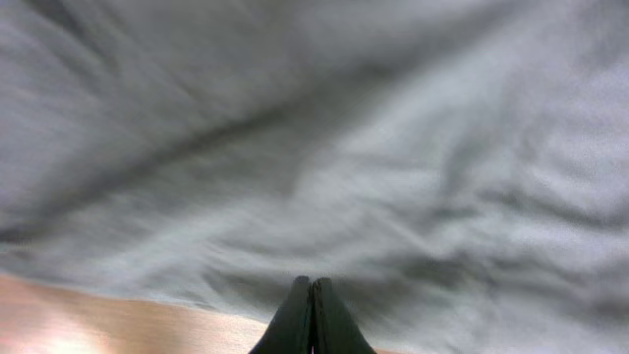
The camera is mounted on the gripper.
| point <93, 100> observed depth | 155 mm |
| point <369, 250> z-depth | 147 mm |
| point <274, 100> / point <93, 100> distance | 96 mm |
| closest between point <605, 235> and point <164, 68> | point <605, 235> |
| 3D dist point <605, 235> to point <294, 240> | 123 mm |
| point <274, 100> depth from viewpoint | 129 mm |
